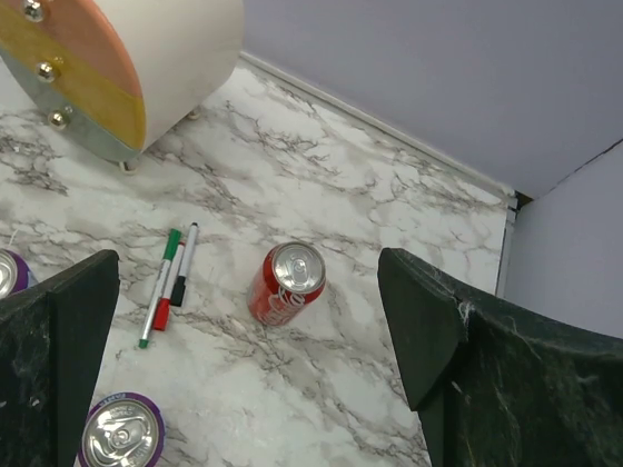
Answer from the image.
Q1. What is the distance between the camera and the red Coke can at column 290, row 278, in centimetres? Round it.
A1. That's 42 centimetres.

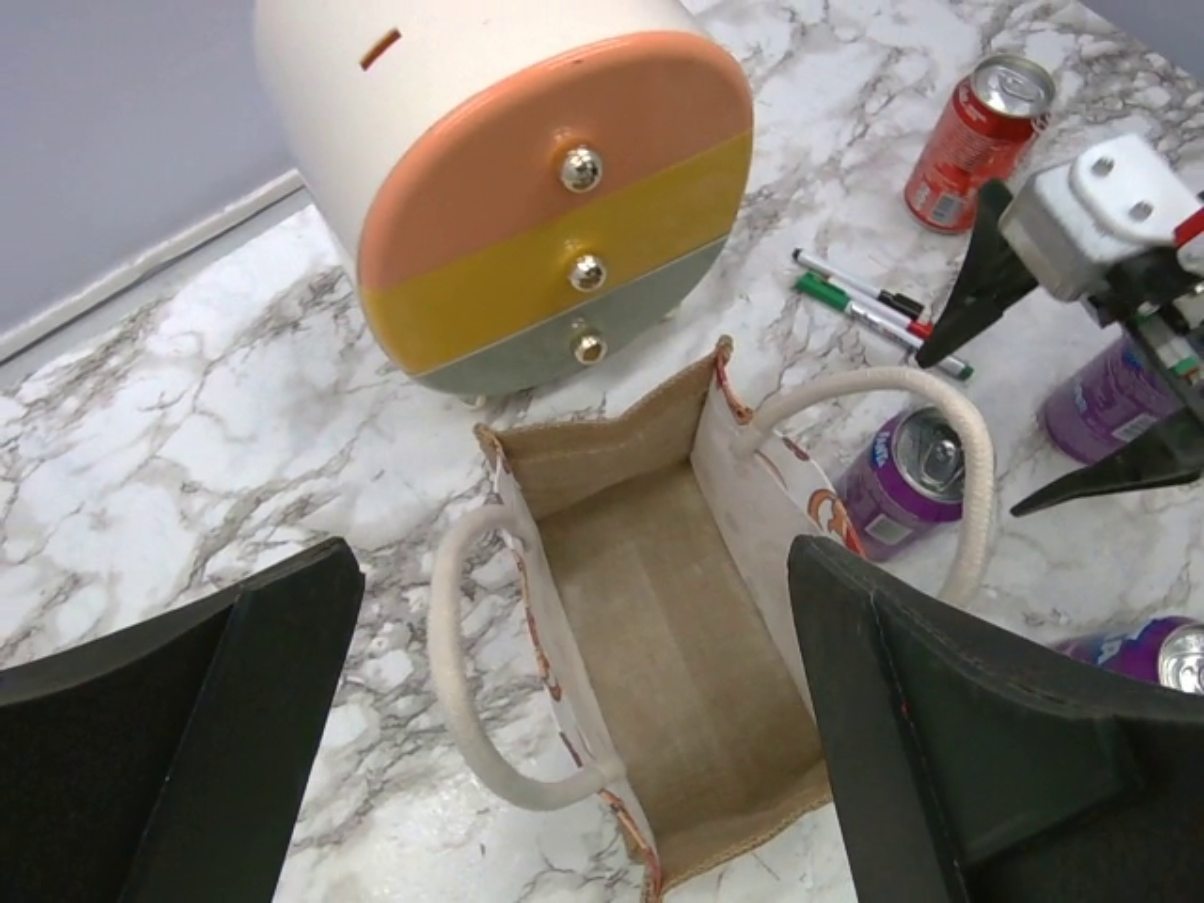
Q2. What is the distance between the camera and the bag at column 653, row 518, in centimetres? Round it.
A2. That's 48 centimetres.

